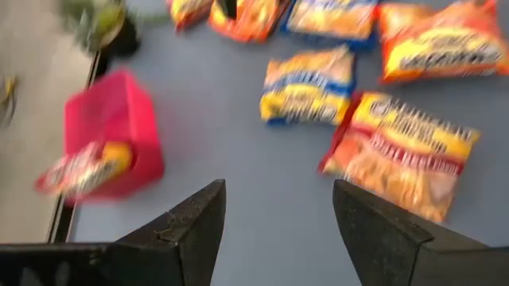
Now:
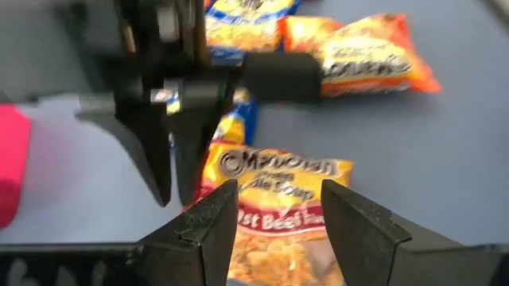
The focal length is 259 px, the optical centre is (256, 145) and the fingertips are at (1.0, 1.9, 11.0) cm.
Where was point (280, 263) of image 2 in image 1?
[408, 185]
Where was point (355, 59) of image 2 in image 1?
[450, 49]
